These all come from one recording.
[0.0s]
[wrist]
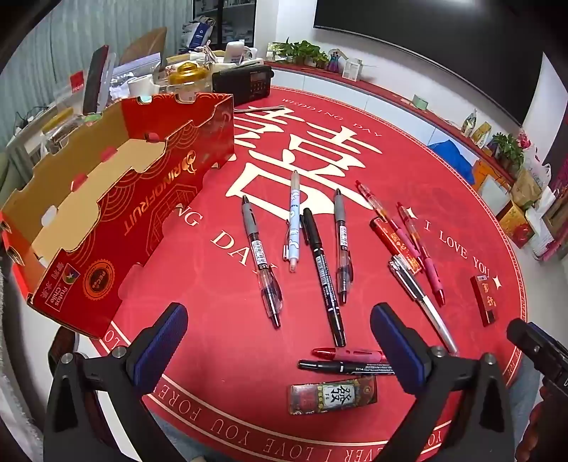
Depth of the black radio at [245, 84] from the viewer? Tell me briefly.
Roughly 38.2 cm.
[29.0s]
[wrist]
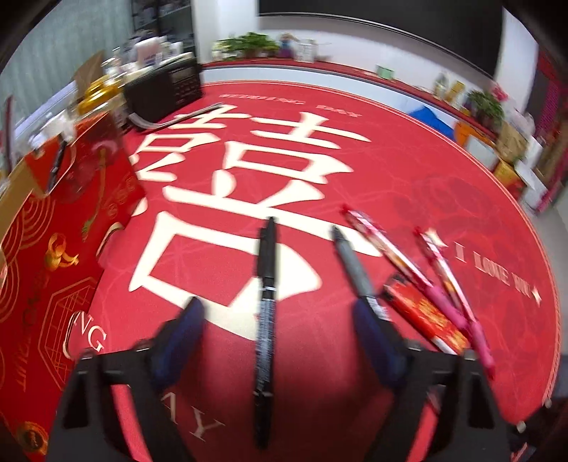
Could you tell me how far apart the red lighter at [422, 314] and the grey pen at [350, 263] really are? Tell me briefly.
roughly 5.7 cm
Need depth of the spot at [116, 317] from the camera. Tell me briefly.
About 11.1 cm from the camera.
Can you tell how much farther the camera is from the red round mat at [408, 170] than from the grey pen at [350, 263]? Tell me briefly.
Around 7.1 cm, I think.
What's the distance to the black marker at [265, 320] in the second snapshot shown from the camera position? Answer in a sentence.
I'd estimate 11.2 cm.
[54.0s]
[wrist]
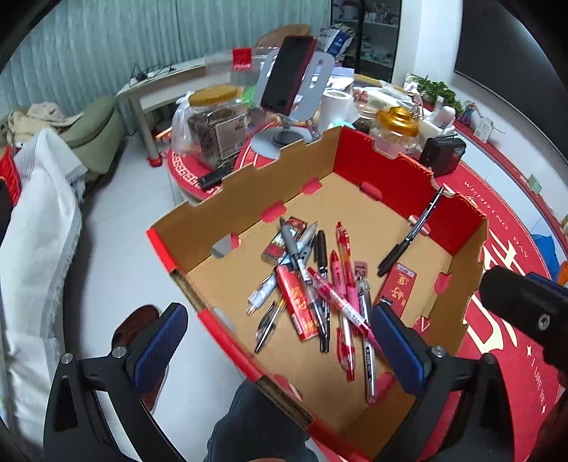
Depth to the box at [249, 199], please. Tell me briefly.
Approximately 24.3 cm.
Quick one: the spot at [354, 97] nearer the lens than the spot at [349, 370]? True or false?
false
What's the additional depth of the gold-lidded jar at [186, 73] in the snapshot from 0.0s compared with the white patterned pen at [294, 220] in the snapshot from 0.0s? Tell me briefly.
10.3 cm, approximately.
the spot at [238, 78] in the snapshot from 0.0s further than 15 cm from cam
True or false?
true
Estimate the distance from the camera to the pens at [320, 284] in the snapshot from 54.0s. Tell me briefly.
About 20.9 cm from the camera.
